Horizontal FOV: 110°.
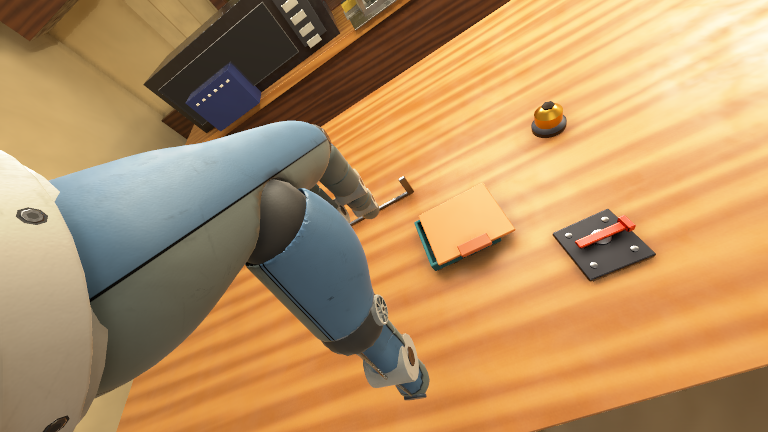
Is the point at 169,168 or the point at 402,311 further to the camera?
the point at 402,311

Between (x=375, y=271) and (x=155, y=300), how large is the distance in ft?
1.534

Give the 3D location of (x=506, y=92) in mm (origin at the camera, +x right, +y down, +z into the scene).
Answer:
(273, -275, 604)

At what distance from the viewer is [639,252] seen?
34.2 cm

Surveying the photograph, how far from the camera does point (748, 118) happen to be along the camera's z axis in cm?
36.6

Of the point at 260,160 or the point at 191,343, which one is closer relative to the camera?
the point at 260,160

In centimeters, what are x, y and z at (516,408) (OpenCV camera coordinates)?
(16.0, 23.2, 32.7)

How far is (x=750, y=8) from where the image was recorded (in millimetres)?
441

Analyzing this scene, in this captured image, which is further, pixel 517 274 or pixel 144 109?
pixel 144 109

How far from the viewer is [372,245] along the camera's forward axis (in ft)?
1.842

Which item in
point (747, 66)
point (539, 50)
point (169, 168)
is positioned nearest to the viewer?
point (169, 168)

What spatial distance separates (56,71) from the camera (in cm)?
174.2

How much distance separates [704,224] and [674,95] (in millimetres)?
232

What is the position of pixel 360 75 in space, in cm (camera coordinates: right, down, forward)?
(-12.7, -76.1, 146.8)

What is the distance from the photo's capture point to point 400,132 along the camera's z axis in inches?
28.00

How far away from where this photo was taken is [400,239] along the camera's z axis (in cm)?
53.6

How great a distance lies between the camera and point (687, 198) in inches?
13.90

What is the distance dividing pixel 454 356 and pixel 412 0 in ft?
4.927

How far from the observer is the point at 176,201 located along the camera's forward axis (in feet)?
0.248

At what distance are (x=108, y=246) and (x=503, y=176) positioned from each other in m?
0.527

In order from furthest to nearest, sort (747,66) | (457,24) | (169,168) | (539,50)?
(457,24), (539,50), (747,66), (169,168)

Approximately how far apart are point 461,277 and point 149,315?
1.386ft

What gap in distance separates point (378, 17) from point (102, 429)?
2.233 m
